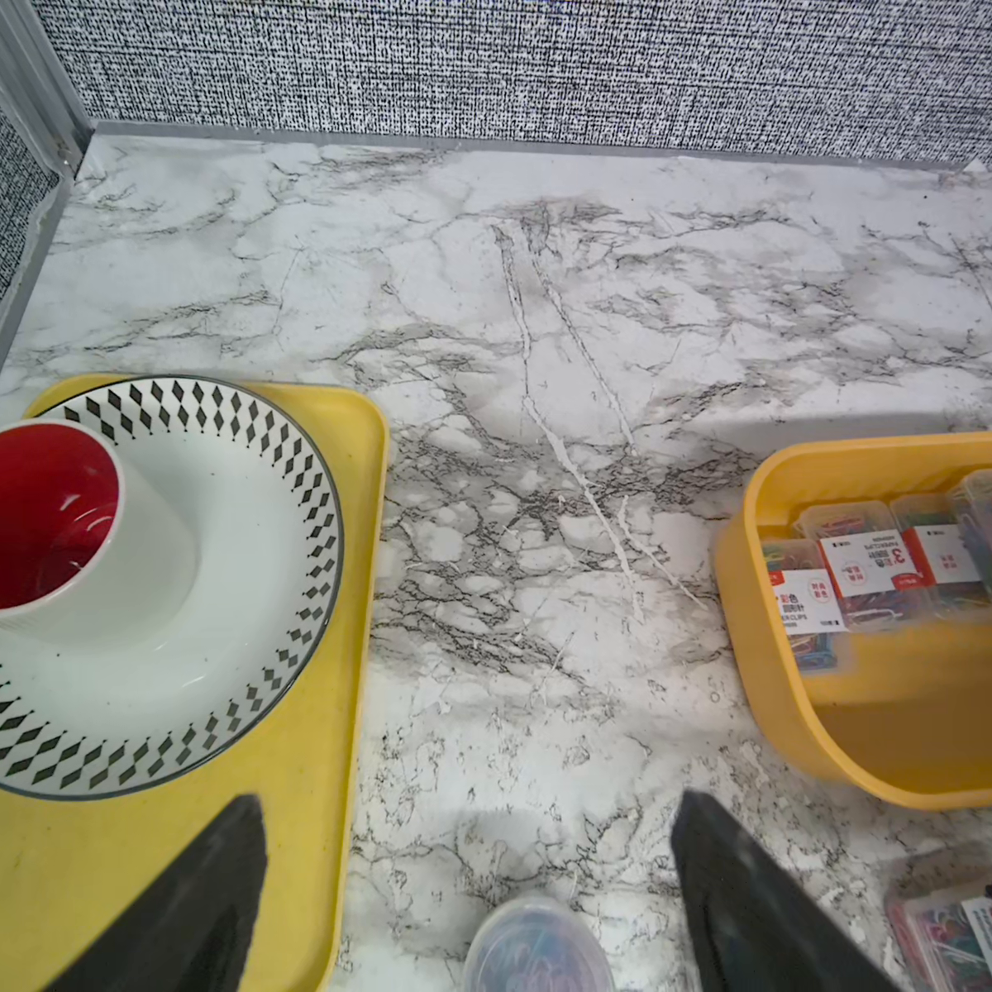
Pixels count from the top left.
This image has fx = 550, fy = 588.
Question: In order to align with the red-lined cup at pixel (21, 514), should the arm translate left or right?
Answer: Left.

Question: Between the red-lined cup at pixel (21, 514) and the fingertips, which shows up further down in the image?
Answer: The fingertips.

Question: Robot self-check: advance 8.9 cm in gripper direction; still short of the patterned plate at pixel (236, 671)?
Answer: Yes.

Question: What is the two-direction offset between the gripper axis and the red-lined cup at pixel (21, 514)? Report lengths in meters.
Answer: Left: 0.204 m, then down: 0.031 m.

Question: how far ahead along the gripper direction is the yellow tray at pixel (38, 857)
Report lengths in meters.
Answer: 0.095 m.

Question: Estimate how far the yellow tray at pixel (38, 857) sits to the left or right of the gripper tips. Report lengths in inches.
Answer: Left: 7.6 in.

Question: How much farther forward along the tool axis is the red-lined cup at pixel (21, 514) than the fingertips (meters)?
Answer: 0.165 m.

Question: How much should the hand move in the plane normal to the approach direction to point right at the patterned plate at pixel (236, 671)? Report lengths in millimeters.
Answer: Left: 113 mm, then down: 107 mm.

